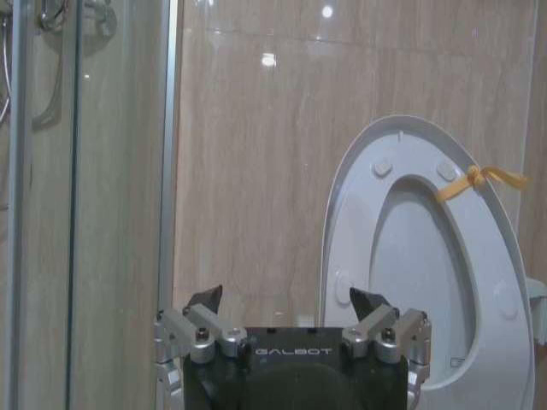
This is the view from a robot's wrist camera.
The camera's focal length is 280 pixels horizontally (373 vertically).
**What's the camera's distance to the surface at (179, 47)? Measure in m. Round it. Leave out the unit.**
0.79

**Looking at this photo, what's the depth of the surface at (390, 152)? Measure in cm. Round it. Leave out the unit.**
56

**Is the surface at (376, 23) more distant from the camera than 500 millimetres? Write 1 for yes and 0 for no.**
1

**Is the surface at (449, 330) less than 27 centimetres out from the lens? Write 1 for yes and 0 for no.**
0

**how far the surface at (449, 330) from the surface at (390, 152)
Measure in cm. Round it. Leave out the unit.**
29

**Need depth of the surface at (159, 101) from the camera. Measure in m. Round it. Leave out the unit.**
0.76

